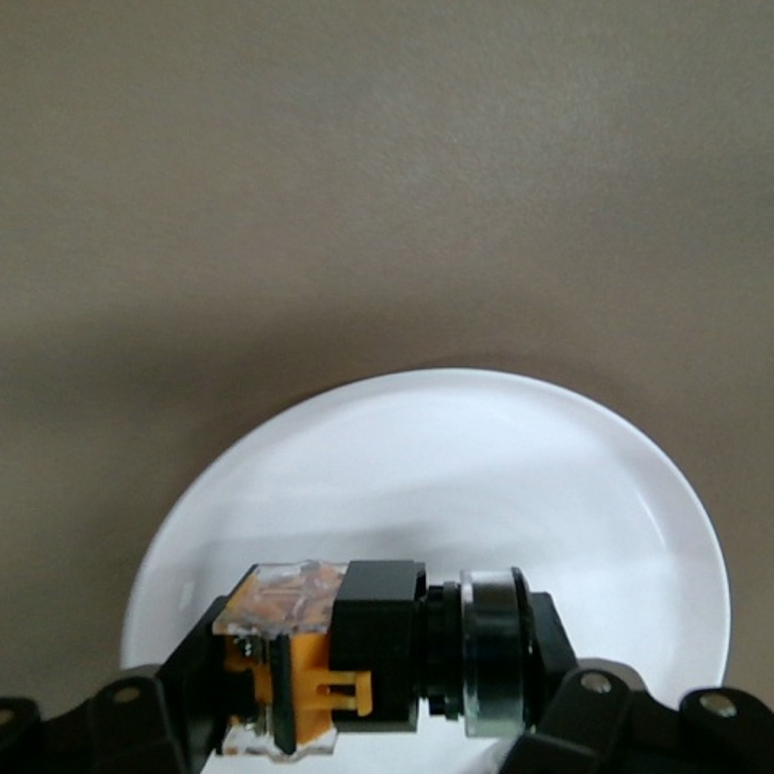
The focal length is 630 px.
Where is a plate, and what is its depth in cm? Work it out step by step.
Location: (453, 468)
Endpoints: (172, 509), (718, 548)
Apparent span = √((718 − 172)² + (548 − 509)²) = 547 px
Real span ≈ 16.5 cm
Distance from the camera = focal length × real span ÷ apparent span = 630 × 16.5 ÷ 547 = 19.0 cm
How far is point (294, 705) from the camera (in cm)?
12.3
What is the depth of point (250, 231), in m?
0.177
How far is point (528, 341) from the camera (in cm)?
19.3
